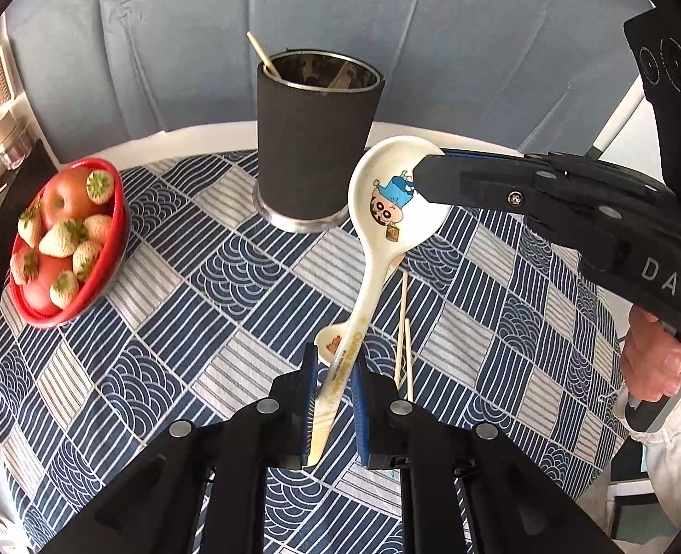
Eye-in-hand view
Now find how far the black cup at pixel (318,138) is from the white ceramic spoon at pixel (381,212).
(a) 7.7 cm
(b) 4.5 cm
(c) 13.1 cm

c

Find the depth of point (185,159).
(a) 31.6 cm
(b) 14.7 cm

a

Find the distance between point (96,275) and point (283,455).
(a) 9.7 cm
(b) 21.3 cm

b

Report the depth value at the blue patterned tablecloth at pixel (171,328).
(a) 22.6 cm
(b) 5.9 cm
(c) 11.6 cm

a

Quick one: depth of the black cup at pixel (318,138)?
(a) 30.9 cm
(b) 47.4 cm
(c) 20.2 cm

c

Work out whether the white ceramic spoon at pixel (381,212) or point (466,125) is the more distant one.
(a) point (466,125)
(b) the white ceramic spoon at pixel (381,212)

a

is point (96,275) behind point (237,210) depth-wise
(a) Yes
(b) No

b

